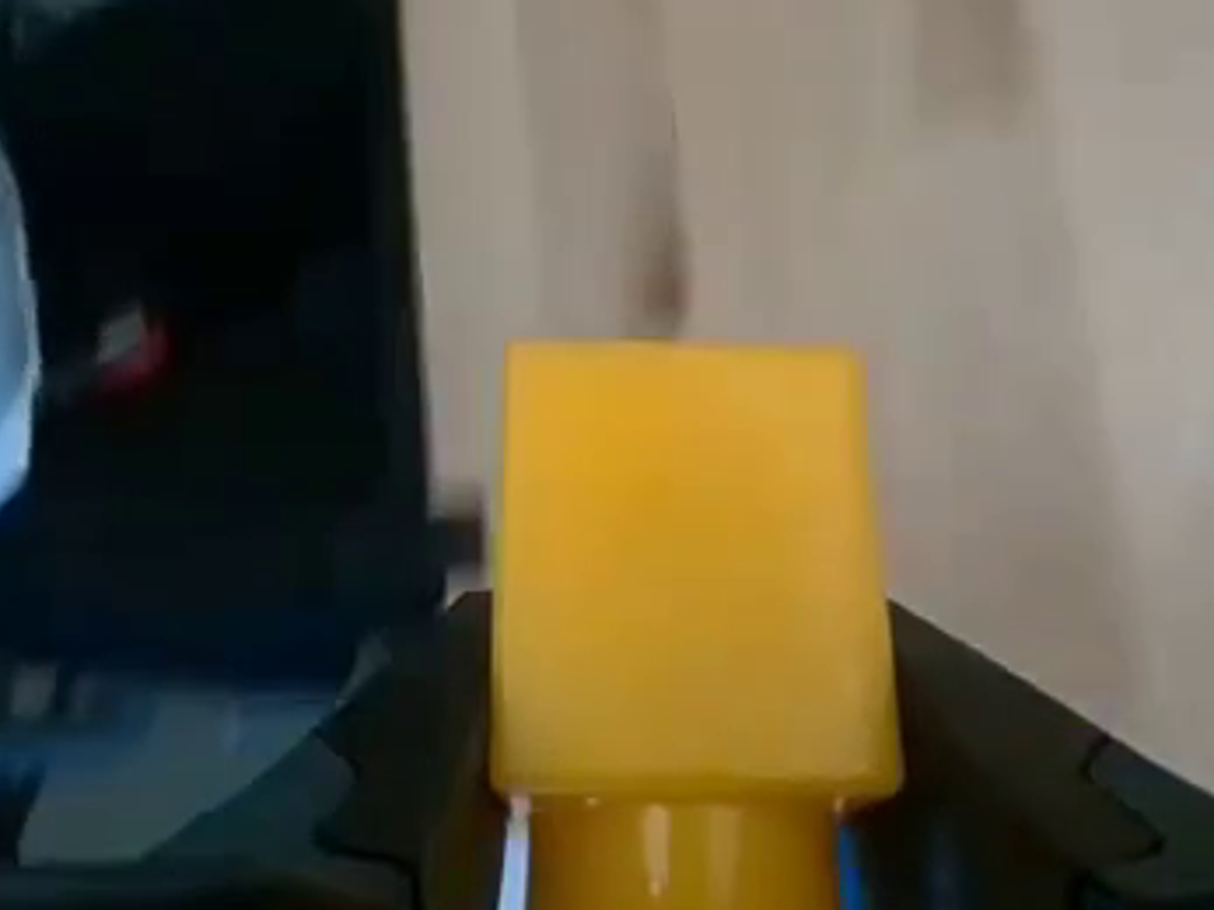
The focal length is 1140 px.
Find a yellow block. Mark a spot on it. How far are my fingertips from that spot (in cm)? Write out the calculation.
Where the fingertips would meet: at (677, 636), depth ~ 10.9 cm
Yellow block: at (690, 561), depth ~ 9.1 cm
Forward = object depth - fingertip depth = 9.1 - 10.9 = -1.8 cm
Right of the fingertips ~ -0.1 cm
Down from the fingertips ~ -0.9 cm
Total distance = sqrt(forward**2 + right**2 + down**2) = sqrt((-1.8)**2 + (-0.1)**2 + (-0.9)**2) = 2.0 cm
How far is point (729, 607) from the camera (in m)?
0.089
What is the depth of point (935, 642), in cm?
9.1
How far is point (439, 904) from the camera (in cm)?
6.7
